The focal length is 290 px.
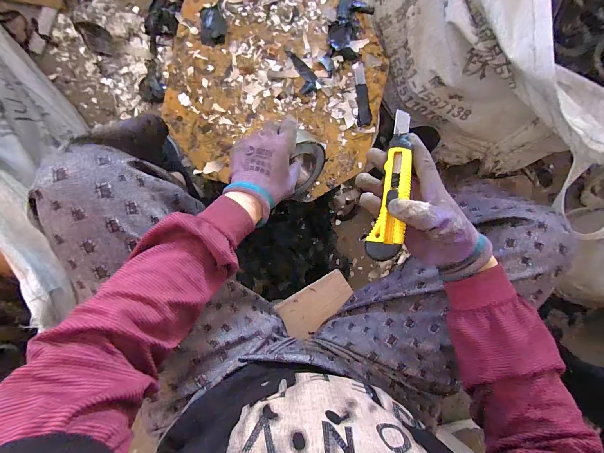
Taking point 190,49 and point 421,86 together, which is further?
point 421,86

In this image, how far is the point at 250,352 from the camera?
0.409m

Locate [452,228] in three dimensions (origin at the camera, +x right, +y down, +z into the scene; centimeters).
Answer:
(15.5, 0.3, 29.0)

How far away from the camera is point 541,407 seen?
260 millimetres

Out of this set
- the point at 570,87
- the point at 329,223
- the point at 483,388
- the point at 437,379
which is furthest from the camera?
the point at 329,223

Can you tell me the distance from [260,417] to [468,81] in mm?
648

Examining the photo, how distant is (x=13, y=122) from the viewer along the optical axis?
526mm

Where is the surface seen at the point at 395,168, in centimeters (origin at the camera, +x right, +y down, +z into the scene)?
(11.4, -7.1, 34.9)

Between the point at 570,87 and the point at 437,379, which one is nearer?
the point at 437,379

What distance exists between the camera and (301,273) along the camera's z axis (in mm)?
760

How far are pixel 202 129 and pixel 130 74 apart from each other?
40.8 centimetres

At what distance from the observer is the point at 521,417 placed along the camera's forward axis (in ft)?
0.870

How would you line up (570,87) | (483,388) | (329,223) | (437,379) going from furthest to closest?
(329,223)
(570,87)
(437,379)
(483,388)

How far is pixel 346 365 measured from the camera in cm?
38.0

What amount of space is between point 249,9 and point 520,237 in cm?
54.9

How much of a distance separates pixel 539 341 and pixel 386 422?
17.6 centimetres

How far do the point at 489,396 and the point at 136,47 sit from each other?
3.210 feet

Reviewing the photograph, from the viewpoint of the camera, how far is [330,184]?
1.745 feet

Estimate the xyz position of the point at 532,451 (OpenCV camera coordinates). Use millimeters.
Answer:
(213, 207, 252)

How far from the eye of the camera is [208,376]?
1.229 ft

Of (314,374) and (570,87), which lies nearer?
(314,374)

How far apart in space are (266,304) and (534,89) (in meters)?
0.556

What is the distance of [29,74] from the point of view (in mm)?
649
